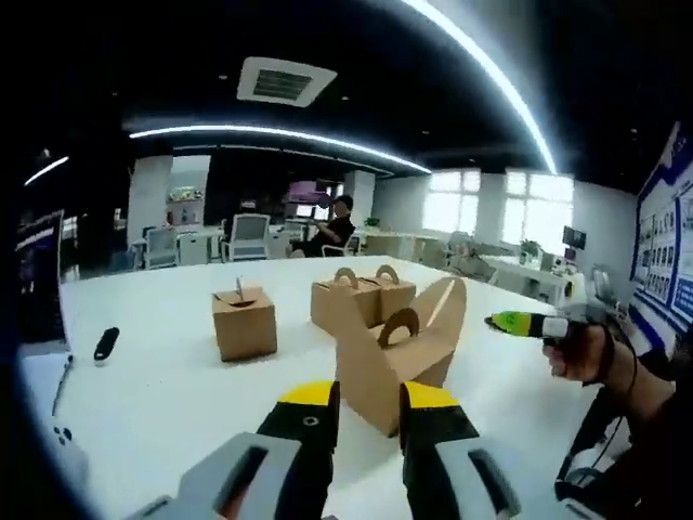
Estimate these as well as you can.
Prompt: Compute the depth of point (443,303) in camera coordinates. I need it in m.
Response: 0.27

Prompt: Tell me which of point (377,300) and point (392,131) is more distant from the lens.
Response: point (392,131)

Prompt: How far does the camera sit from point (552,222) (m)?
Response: 3.16

